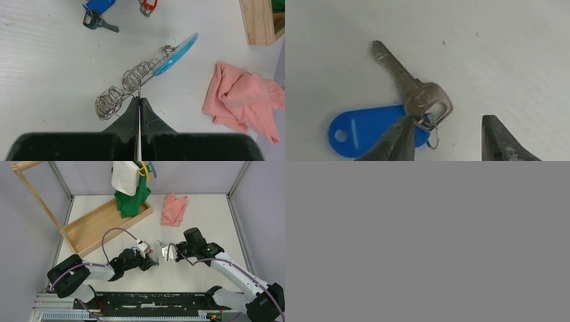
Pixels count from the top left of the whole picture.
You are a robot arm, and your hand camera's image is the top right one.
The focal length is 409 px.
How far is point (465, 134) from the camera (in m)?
0.206
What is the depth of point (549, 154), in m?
0.218
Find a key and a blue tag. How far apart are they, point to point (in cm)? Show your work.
Key: pixel (408, 88), depth: about 20.2 cm
Blue tag: pixel (355, 132), depth: about 18.7 cm
Difference in the image plane: about 3.0 cm
Depth difference = 20.2 - 18.7 = 1.5 cm
Distance = sqrt(difference in the image plane^2 + depth difference^2) = sqrt(3.0^2 + 1.5^2) = 3.4 cm
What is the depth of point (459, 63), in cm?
21.7
